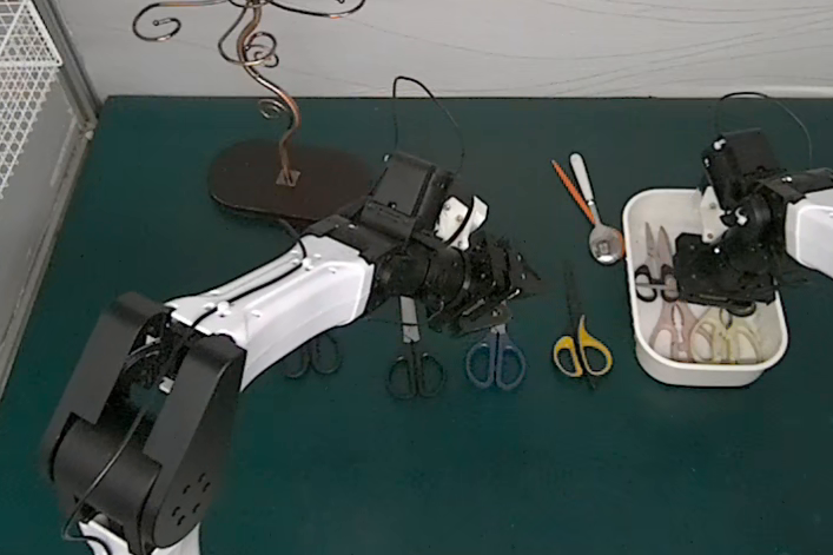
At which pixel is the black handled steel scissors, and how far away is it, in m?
(417, 371), 0.960 m
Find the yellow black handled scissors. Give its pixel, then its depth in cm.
(581, 352), 97.7 cm
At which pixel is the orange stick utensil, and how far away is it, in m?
(561, 174), 1.162 m
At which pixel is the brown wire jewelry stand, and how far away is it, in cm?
(286, 174), 112.7 cm
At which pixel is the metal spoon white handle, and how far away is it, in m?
(605, 240), 1.087 m
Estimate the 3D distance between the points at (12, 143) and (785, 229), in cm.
66.2
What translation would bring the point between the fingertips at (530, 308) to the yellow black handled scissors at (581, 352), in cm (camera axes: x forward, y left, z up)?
8.0, -6.3, -6.2
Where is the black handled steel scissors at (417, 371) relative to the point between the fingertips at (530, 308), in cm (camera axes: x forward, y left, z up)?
6.3, 12.1, -8.0
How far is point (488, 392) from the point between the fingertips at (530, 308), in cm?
12.6
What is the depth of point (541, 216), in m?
1.114
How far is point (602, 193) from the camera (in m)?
1.121
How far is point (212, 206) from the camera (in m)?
1.119
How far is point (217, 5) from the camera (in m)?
0.887
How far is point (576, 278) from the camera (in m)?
1.061
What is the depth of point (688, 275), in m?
0.881
